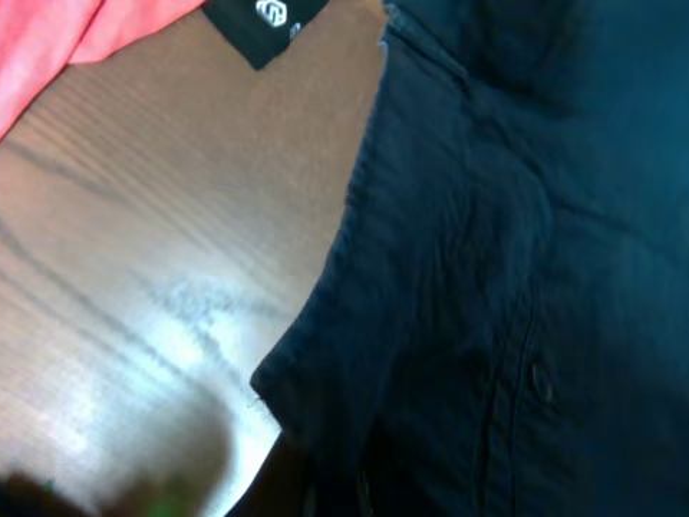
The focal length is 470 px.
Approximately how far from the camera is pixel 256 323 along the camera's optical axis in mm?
301

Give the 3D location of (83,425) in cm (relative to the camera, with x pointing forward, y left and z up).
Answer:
(30.0, 17.1, -11.0)

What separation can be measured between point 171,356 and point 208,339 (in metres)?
0.027

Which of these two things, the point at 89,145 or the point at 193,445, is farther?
the point at 193,445

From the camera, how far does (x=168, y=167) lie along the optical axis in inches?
11.37

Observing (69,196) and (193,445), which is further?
(193,445)

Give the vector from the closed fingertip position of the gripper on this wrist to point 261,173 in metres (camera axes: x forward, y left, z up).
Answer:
(0.198, 0.049, 0.088)

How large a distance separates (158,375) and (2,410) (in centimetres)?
10.4

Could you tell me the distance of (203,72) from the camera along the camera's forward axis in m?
0.285

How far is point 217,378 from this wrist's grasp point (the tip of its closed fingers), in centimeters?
22.7

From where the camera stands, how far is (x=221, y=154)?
29.0 centimetres

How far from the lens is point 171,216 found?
0.957 feet

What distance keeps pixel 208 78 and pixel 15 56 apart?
107mm

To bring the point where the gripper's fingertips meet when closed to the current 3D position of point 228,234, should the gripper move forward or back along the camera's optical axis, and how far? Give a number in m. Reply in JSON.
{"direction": "forward", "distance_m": 0.200}

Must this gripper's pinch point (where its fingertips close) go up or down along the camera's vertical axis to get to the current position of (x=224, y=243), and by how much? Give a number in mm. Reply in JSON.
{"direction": "up", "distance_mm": 43}

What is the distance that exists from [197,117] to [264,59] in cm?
5.4

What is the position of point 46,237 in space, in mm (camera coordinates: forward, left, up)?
(288, 188, 13)

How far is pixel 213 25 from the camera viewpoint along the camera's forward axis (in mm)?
282

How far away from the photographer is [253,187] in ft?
0.963

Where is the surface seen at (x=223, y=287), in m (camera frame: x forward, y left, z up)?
(0.298, 0.078, -0.019)

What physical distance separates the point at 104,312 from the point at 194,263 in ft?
0.218

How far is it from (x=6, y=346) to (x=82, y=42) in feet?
0.643

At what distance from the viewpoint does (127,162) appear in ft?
0.941

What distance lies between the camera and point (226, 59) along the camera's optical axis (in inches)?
11.23

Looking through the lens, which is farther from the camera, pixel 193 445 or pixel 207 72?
pixel 193 445
